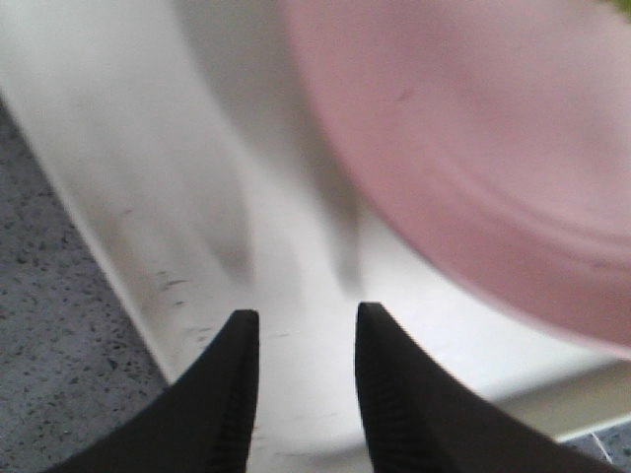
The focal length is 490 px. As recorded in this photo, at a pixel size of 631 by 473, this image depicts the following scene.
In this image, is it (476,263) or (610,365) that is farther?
(610,365)

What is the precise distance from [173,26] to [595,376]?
162 millimetres

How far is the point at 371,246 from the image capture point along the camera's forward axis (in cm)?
14.7

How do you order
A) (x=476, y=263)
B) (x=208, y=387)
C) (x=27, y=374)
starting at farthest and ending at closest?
(x=27, y=374), (x=476, y=263), (x=208, y=387)

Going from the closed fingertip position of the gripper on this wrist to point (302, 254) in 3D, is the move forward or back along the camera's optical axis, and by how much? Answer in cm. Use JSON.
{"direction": "forward", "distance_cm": 3.0}

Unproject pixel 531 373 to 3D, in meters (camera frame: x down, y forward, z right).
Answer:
(0.048, 0.149, 0.069)

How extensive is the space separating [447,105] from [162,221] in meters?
0.092

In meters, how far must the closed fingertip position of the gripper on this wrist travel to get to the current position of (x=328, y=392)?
0.049

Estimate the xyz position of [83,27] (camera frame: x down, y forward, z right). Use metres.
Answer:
(-0.055, 0.143, -0.065)

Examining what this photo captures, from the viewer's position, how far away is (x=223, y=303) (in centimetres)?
15.8

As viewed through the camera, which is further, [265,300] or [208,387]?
[265,300]

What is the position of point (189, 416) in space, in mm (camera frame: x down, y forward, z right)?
(29, 70, -17)

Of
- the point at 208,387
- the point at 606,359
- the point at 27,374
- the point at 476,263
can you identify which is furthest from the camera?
the point at 27,374

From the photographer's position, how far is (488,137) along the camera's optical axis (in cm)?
12.9

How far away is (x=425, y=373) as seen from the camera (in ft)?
0.281

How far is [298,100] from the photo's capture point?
0.138 meters

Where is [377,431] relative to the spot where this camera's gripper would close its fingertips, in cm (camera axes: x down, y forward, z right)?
(1.2, -2.5, 1.4)

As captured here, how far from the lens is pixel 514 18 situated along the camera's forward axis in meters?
0.123

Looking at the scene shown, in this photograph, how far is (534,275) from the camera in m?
0.126

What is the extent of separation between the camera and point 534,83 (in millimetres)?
126

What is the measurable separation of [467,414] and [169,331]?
0.111 metres

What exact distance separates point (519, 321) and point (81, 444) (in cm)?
15.8

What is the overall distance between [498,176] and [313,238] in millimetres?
55

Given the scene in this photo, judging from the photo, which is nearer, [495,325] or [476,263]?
[476,263]

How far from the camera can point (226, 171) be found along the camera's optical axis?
147 mm

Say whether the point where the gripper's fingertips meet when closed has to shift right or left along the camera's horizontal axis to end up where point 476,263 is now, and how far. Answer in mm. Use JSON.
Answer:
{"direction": "right", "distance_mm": 44}

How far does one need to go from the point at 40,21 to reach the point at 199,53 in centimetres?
4.8
